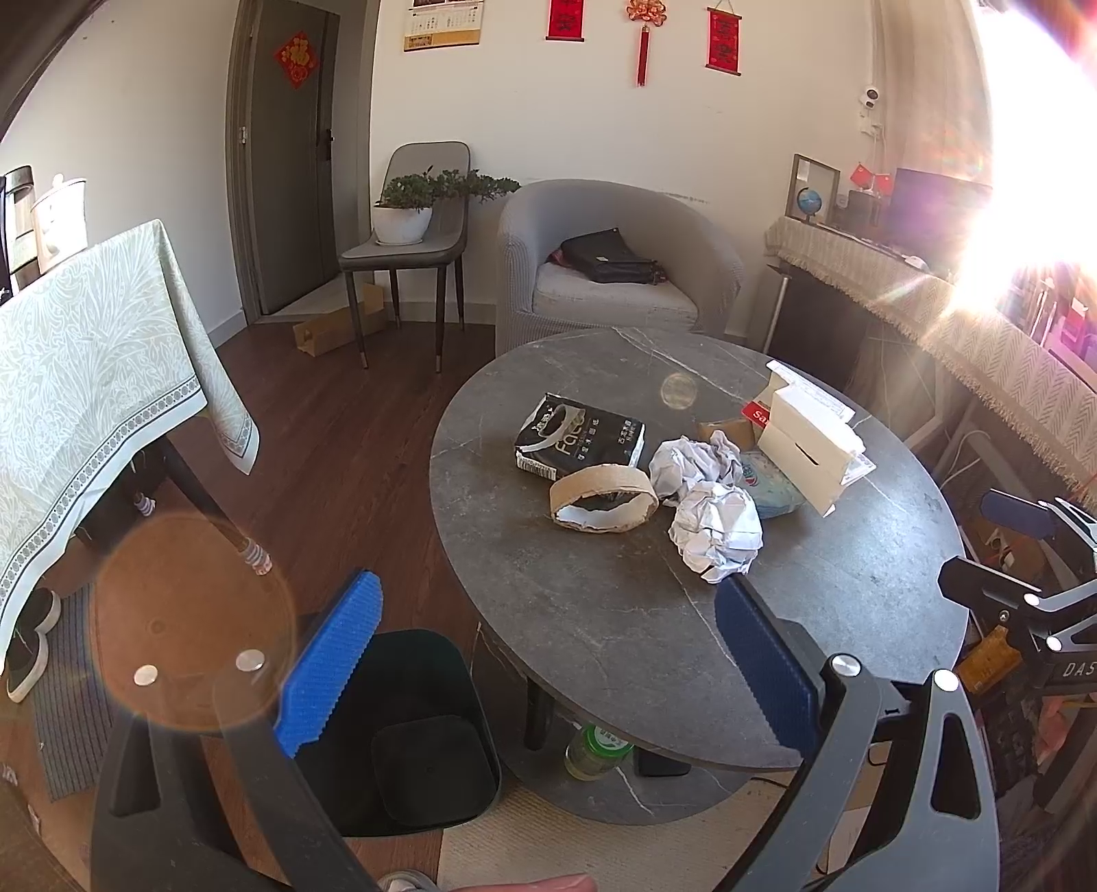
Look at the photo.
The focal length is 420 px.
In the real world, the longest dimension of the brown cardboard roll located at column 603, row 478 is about 6.0 cm.
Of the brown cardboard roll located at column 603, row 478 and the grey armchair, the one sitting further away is the grey armchair.
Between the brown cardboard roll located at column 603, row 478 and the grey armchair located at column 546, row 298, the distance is 97.7 cm.
